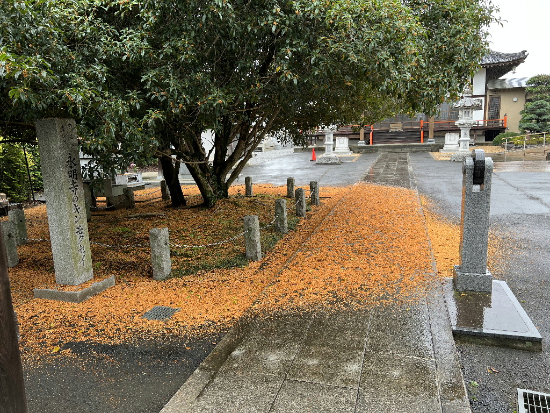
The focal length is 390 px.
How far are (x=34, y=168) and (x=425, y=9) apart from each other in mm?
14812

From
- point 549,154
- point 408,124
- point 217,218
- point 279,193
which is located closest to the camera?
point 217,218

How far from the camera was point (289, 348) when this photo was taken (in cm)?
415

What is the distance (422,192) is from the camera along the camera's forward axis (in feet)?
46.1

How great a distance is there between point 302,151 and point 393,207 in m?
27.2

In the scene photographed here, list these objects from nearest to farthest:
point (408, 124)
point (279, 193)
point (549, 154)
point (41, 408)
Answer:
point (41, 408)
point (279, 193)
point (549, 154)
point (408, 124)

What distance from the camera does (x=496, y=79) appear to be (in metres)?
33.9

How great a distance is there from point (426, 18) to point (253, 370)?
7.13 m

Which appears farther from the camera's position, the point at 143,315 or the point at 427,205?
the point at 427,205

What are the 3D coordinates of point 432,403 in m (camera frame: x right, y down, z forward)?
(1.31, 1.64, 3.23)

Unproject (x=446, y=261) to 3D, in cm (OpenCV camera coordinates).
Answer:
(300, 95, 679)

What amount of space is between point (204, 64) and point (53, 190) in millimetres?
3267

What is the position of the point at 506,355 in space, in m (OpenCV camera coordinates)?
(2.40, 1.54, 4.02)

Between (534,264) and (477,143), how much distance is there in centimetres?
3118

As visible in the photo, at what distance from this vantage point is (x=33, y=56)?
4.58 metres

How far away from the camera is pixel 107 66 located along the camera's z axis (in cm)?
600

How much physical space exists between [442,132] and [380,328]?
34.2m

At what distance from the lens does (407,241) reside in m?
7.89

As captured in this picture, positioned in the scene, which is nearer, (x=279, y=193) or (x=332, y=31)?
(x=332, y=31)

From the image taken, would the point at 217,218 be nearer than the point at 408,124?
Yes

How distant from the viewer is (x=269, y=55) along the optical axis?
23.9 ft

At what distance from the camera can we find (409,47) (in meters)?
5.94

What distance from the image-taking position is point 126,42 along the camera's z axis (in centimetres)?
548
